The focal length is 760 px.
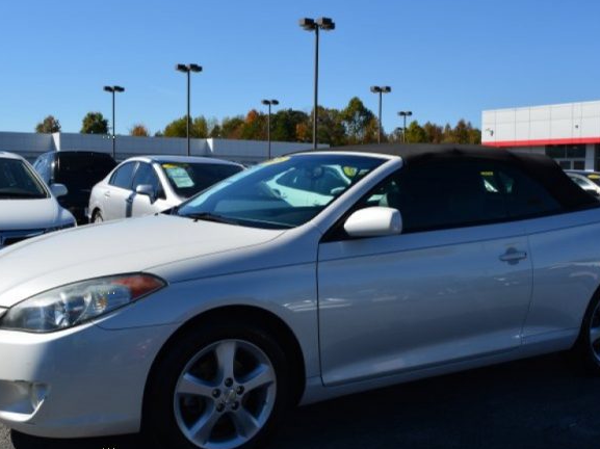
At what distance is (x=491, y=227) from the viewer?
4567 millimetres

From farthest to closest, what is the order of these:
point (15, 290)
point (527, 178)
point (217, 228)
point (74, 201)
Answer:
point (74, 201) > point (527, 178) > point (217, 228) > point (15, 290)

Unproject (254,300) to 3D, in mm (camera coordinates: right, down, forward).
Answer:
(-216, 361, 3587)

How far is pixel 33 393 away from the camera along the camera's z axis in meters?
3.32

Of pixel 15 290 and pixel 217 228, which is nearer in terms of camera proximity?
pixel 15 290

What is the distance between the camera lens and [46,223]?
7.60 meters

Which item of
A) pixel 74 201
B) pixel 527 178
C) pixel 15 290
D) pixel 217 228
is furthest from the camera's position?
pixel 74 201

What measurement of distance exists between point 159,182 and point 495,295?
19.9ft

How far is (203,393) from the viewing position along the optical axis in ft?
11.6

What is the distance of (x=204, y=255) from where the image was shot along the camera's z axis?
11.9ft

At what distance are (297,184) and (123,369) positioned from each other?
173 centimetres

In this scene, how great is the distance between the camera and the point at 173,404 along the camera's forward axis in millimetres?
3457

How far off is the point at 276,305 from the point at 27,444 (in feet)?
4.82

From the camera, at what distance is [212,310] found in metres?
3.54

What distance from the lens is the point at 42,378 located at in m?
3.26

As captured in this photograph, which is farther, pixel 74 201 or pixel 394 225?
pixel 74 201

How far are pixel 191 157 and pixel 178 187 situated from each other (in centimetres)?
146

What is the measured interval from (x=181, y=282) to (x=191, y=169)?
21.9 feet

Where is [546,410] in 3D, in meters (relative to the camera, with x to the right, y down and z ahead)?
(1.48, 1.11, 4.51)

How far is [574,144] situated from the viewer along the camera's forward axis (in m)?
47.1

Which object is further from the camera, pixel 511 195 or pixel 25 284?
pixel 511 195

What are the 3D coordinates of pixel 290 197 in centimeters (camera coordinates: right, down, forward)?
(-5, -15, 441)

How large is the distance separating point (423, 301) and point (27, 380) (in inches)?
80.6
